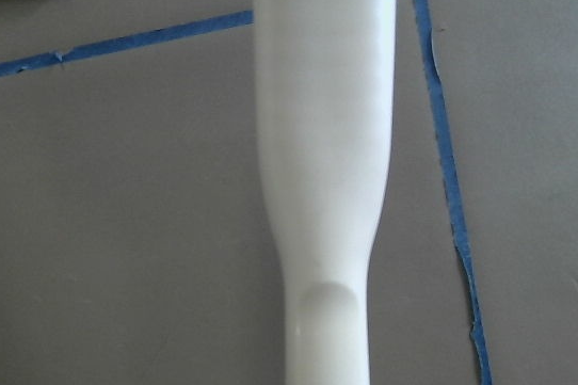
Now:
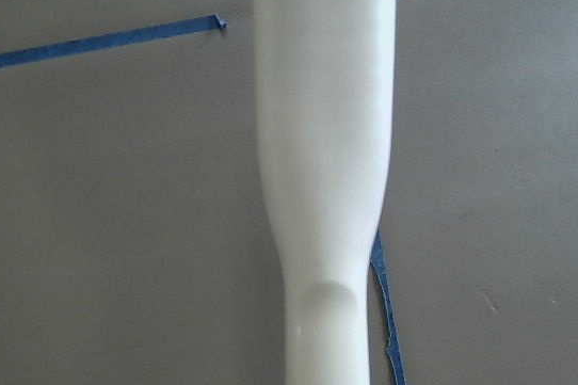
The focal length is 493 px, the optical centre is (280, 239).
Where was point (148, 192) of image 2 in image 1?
[232, 177]
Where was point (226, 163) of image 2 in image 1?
hidden
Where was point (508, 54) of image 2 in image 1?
out of view
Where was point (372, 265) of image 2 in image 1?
[457, 248]
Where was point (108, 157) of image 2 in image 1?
[192, 143]
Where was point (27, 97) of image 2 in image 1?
[113, 86]
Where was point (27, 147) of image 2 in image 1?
[114, 135]
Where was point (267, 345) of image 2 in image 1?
hidden
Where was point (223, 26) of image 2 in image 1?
hidden
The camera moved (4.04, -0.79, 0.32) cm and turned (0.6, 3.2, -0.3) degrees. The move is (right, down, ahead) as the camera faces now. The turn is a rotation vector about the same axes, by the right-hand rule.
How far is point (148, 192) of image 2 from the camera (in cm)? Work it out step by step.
Same point in image 1: (232, 177)
Lens distortion: small
Corrected for the turn = (232, 177) rotated by (-0.6, -3.2, 0.3) degrees = (204, 181)
Disparity in x = 204 − 148 = 56 px
Pixels from centre = 204 − 280 = -76 px
Depth = (focal length × move right − pixels from centre × move ahead) ÷ disparity = (493 × 4.04 − (-76) × 0.32) ÷ 56 = (1991.72 − (-24.32)) ÷ 56 = 2016.04 ÷ 56 = 36.0 cm
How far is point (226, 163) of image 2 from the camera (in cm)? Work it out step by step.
Same point in image 1: hidden, so can't triangulate
Estimated depth ≈ 36.2 cm
